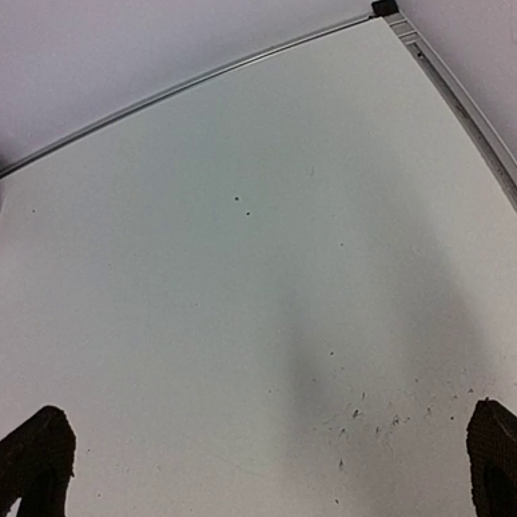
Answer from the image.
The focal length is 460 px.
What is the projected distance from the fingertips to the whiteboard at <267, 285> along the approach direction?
Close to 8.7 inches.
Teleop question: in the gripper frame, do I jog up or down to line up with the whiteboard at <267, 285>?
It's down.
